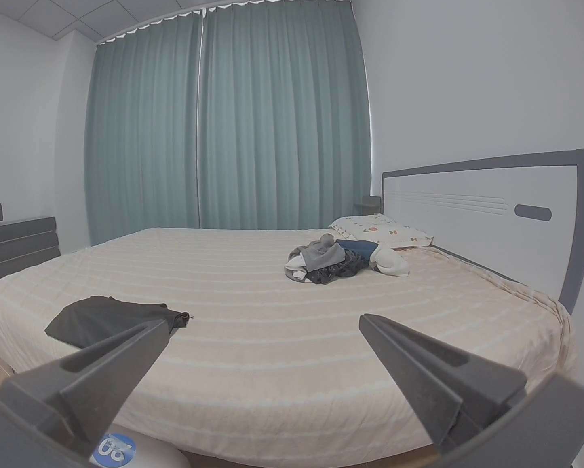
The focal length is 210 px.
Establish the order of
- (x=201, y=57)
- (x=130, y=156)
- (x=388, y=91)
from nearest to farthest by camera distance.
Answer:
(x=388, y=91)
(x=201, y=57)
(x=130, y=156)

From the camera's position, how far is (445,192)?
37.60 inches

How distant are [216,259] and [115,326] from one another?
0.589m

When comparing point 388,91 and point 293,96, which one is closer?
point 388,91

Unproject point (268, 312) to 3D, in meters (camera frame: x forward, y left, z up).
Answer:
(0.549, 0.059, -0.212)

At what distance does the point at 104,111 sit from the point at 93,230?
4.975ft

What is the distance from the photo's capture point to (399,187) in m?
1.415

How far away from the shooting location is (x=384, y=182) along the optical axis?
5.357 ft

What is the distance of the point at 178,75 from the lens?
1634mm

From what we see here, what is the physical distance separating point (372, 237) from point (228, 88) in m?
1.862

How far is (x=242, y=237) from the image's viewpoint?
1.420 m

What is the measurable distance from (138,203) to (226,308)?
2.085m

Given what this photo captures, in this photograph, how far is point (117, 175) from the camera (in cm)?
181.1

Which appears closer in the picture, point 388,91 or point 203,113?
point 388,91

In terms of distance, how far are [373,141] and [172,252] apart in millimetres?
1892

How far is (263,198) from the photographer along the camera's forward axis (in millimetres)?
1967

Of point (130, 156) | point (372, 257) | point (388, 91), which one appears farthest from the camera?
point (130, 156)

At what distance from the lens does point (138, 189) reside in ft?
6.124

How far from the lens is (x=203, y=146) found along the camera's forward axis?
1828 mm

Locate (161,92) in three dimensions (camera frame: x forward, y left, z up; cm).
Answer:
(166.1, 135.5, 150.3)

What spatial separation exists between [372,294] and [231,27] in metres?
2.670

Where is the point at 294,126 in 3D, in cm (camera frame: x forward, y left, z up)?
(182.9, -4.5, 99.3)

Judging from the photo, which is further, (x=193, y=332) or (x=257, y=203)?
(x=257, y=203)
